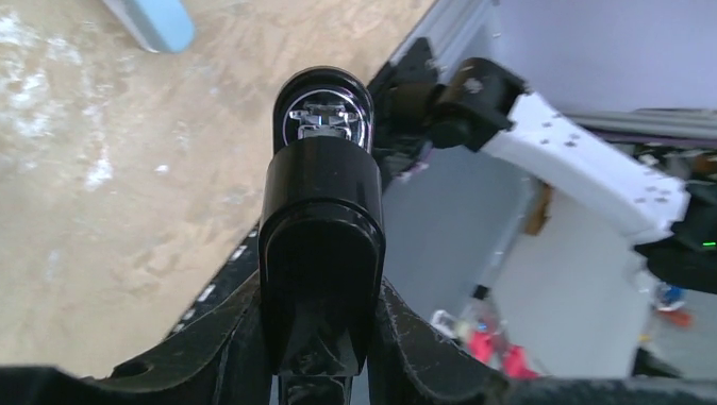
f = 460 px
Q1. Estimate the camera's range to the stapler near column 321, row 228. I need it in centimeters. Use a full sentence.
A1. Along the camera's viewing axis, the stapler near column 321, row 228 is 9.3 centimeters out.

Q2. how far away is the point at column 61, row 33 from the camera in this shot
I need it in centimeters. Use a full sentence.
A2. Relative to the camera, the point at column 61, row 33 sits at a depth of 28.1 centimeters.

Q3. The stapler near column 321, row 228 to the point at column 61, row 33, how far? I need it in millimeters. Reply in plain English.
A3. Straight-line distance, the stapler near column 321, row 228 to the point at column 61, row 33: 284 millimeters.

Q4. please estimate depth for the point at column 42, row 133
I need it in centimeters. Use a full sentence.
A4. In camera coordinates, the point at column 42, row 133 has a depth of 28.4 centimeters.

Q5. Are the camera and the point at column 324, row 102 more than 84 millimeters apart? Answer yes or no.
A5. Yes.

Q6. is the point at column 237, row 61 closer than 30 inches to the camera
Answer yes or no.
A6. Yes.

